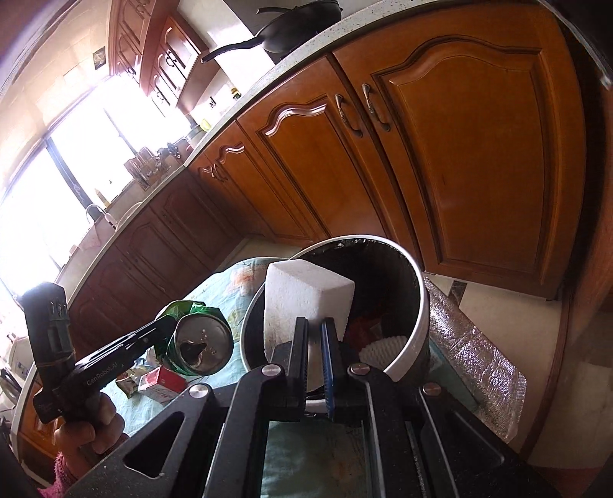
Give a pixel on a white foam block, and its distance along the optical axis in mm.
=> 307,303, 98 millimetres
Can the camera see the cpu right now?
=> No.
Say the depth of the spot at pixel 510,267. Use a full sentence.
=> The camera is separated from the spot at pixel 510,267 by 450 millimetres.
